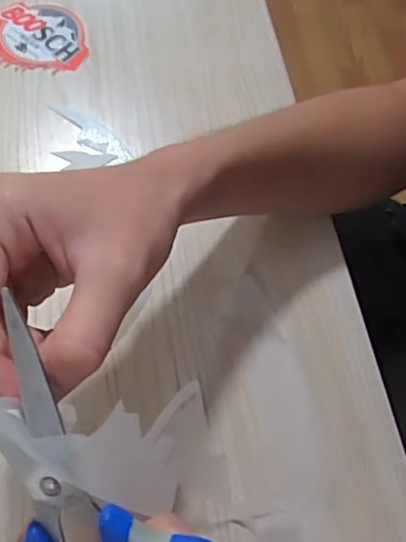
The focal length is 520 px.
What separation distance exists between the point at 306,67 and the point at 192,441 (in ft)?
5.629

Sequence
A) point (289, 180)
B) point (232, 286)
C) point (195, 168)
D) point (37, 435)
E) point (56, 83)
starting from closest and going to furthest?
point (37, 435) < point (195, 168) < point (289, 180) < point (232, 286) < point (56, 83)

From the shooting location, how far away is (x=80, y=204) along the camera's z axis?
8.23 inches

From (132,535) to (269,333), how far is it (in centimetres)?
19.1

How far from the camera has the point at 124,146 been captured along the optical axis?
0.413 meters

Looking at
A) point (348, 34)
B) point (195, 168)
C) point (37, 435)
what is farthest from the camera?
point (348, 34)

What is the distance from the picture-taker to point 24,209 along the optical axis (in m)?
0.199

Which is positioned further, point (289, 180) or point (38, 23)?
point (38, 23)

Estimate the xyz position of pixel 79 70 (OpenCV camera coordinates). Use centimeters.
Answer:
(-10.9, -17.8, 44.2)

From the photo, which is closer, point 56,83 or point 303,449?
point 303,449

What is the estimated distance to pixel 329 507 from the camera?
32.5cm

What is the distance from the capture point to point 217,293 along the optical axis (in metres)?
0.366

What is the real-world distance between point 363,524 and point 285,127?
239 mm

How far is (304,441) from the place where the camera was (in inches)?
13.07

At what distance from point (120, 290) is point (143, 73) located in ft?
1.060

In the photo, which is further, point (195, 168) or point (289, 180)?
point (289, 180)

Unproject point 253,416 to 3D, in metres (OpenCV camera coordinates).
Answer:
(0.030, 0.089, 0.333)

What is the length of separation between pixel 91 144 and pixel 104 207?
21.6 cm

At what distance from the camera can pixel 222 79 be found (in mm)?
477

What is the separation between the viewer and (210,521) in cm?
30.5

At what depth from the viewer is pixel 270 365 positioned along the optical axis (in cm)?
34.9

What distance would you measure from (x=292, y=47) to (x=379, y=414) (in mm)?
1642

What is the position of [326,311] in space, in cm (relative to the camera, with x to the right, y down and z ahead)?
(8.3, 2.6, 37.2)
